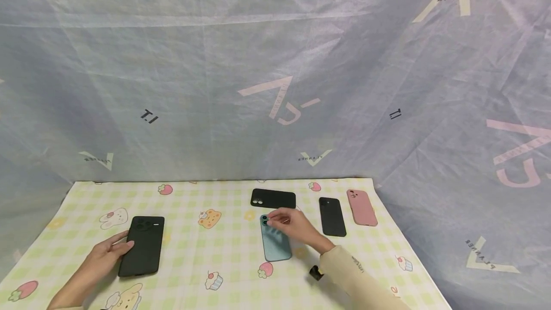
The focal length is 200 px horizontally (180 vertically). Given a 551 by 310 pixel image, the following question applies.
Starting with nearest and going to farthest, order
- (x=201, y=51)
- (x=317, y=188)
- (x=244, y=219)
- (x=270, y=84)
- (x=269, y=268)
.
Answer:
(x=201, y=51), (x=270, y=84), (x=269, y=268), (x=244, y=219), (x=317, y=188)

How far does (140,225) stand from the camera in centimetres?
53.8

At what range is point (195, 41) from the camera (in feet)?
1.105

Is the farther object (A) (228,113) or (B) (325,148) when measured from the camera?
(B) (325,148)

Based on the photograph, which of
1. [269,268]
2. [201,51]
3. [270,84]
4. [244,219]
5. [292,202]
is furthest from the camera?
[292,202]

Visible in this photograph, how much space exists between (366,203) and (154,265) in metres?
0.656

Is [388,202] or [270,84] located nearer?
[270,84]

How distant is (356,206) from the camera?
0.697 metres

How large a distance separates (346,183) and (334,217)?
0.183 meters

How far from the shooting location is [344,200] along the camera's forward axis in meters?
0.715

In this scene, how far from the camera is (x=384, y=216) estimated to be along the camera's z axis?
679 mm

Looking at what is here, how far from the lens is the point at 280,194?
70.2 centimetres

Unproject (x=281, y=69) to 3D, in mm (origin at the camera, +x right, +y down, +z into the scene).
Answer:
(14, -187, 399)

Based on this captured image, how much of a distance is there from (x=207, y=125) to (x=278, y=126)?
172mm

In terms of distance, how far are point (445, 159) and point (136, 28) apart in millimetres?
747

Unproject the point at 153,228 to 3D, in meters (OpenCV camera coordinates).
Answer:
(-0.326, 0.220, 0.549)

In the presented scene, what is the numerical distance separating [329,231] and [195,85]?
1.843ft

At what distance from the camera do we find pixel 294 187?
0.741 metres

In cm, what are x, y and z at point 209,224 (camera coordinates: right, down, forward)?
(-19.2, 22.5, 59.6)

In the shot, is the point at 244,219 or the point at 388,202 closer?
the point at 244,219

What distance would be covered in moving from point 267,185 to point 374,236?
379 millimetres

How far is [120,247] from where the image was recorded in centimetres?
46.8

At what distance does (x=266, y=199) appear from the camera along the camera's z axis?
676 millimetres
